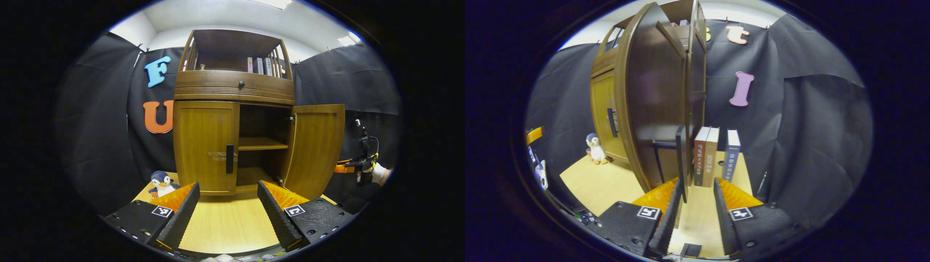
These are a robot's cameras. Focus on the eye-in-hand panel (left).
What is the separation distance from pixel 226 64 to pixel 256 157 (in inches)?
32.93

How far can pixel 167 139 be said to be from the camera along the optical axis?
2.660ft

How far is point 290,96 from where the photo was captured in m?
0.469

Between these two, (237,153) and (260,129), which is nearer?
(237,153)

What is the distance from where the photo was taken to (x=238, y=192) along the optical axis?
21.12 inches

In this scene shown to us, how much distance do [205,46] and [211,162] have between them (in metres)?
0.808

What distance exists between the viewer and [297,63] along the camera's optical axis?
1.027 m

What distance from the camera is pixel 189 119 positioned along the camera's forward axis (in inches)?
16.86

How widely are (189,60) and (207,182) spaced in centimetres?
71.5

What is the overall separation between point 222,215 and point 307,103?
1.360 meters

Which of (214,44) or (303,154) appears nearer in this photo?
(303,154)

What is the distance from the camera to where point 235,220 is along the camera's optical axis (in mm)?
386

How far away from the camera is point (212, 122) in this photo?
0.446m

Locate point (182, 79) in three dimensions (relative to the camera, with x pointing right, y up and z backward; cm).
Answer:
(-19.5, 24.9, -40.0)

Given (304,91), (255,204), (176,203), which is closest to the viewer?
(176,203)

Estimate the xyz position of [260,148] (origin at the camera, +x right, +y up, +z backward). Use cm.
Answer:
(12.7, -7.5, -48.7)

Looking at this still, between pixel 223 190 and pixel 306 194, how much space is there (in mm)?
397

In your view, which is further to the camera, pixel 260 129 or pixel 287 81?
pixel 260 129

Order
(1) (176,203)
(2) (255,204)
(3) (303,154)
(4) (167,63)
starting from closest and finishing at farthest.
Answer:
(1) (176,203), (3) (303,154), (2) (255,204), (4) (167,63)

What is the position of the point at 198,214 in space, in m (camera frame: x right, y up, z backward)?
(-0.156, -0.444, -0.415)

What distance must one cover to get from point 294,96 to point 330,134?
27.0 cm

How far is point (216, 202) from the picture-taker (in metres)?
0.526

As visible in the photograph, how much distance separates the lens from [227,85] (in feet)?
1.416
